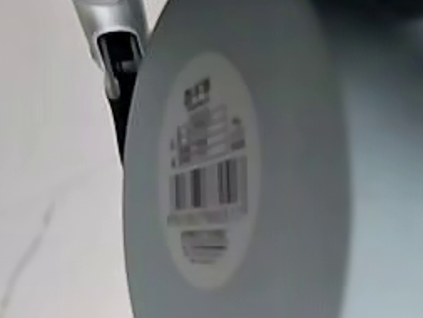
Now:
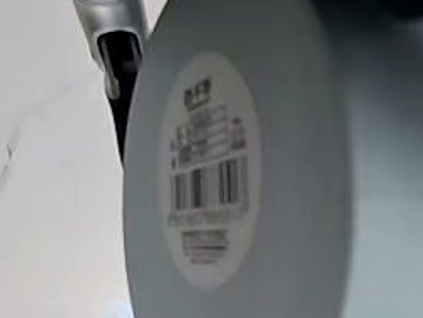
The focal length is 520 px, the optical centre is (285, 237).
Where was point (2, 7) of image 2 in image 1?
[55, 89]
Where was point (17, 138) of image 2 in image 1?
[53, 210]
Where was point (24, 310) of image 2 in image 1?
out of view
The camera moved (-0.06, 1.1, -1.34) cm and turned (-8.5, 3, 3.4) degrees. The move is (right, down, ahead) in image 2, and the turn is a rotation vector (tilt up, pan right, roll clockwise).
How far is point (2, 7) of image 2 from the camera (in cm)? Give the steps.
In image 1: (55, 89)
Lens distortion: small
Without the rotation = (55, 89) rotated by (8.5, -3, -3.4) degrees = (-4, 12)
Parallax in x = -4 - 2 = -6 px, too small to triangulate
Depth ≈ 65.9 cm
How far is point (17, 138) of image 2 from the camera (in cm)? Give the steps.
In image 1: (53, 210)
Lens distortion: small
Without the rotation = (53, 210) rotated by (8.5, -3, -3.4) degrees = (12, 145)
Parallax in y = 145 - 138 = 7 px, too small to triangulate
Depth ≈ 67.3 cm
